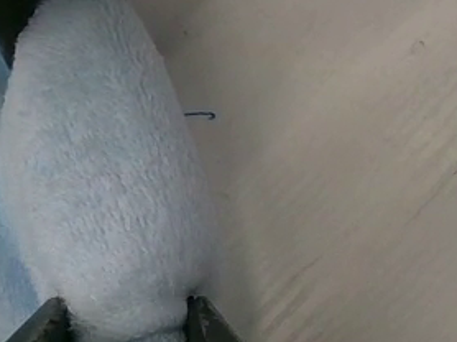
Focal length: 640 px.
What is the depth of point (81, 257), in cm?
14.1
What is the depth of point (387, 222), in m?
0.169
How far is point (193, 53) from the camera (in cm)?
20.5
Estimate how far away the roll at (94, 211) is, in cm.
15.7
